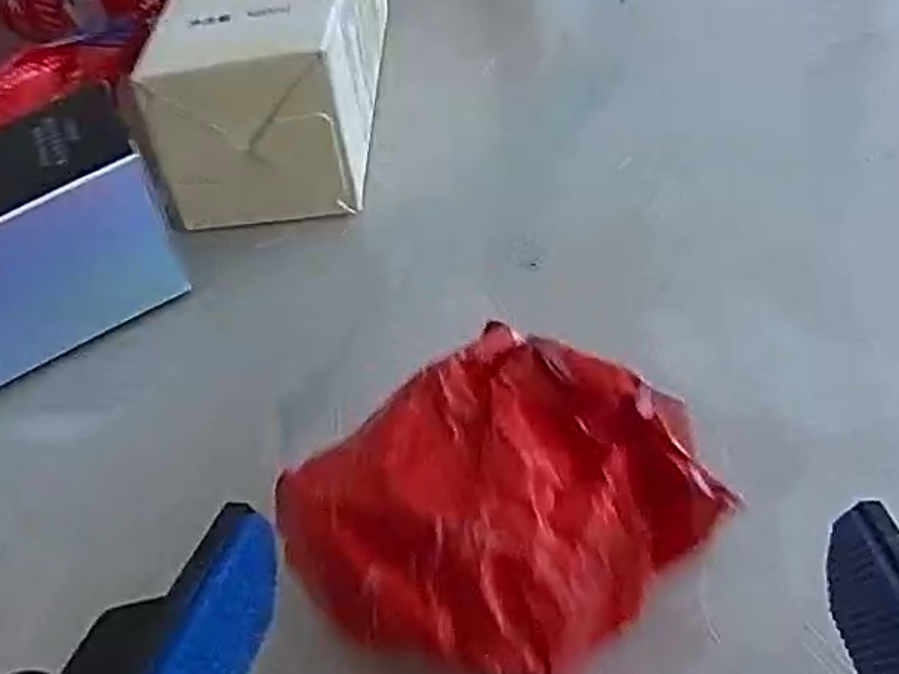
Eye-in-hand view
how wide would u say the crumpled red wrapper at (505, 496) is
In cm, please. 5.4 centimeters.
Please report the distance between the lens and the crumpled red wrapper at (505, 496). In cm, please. 11.8 centimeters.
